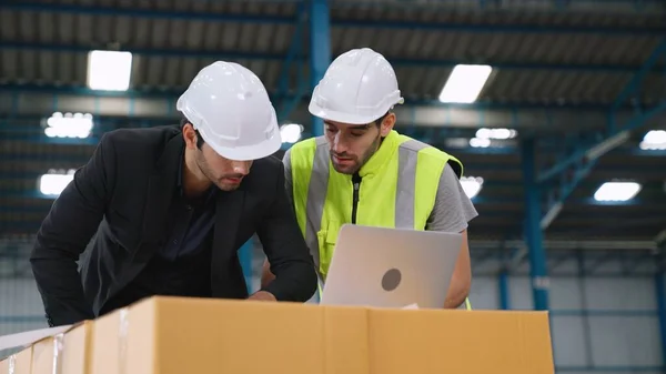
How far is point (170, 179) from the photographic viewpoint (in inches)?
107

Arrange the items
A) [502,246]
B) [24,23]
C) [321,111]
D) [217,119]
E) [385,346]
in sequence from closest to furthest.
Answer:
[385,346]
[217,119]
[321,111]
[24,23]
[502,246]

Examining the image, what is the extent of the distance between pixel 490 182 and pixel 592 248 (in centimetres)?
655

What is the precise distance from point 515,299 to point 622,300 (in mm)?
3329

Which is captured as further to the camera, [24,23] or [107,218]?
[24,23]

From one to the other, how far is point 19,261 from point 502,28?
13.3 m

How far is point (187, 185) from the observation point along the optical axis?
2781 millimetres

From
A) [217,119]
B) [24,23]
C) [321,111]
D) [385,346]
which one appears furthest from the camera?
[24,23]

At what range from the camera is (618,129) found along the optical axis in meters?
15.2

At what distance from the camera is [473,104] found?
1484 cm

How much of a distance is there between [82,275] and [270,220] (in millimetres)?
725

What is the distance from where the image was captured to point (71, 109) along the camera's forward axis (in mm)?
13695

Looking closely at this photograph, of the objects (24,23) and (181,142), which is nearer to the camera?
(181,142)

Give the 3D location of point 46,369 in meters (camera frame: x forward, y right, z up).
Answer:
(2.04, -0.70, -0.44)

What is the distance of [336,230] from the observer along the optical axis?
3.10 metres

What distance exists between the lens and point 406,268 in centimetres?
236

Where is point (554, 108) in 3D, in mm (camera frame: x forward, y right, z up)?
(15234, 4014, 1428)

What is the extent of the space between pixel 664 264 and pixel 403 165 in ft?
75.6

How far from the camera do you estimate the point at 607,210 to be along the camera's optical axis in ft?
68.8

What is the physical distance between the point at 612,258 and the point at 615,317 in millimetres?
1700

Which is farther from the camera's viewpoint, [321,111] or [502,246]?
[502,246]

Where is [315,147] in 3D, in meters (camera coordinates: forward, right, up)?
(3.27, -0.07, 0.16)

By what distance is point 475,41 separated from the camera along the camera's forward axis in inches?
535
